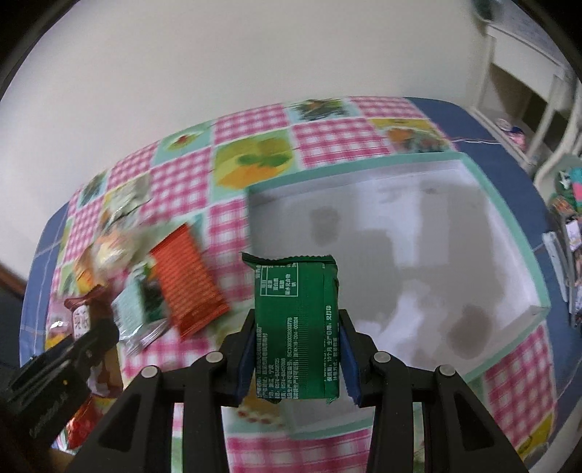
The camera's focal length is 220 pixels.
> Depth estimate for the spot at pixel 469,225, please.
0.194 m
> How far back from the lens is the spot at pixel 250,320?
0.104 m
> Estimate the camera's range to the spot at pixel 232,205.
0.246 m
